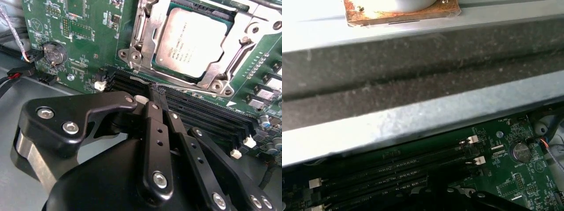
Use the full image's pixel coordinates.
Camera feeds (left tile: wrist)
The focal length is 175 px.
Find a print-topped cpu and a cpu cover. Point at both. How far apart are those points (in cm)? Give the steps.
Print-topped cpu: at (190, 41), depth ≈ 12.1 cm
Cpu cover: at (146, 40), depth ≈ 13.0 cm
Gap across the image ≈ 3.1 cm
Depth gap = 13.0 - 12.1 = 0.9 cm
Total distance = √(gap across the image² + depth gap²) = √(3.1² + 0.9²) = 3.2 cm
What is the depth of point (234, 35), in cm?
11.2
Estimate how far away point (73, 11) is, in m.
0.139
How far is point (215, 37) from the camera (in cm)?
11.5
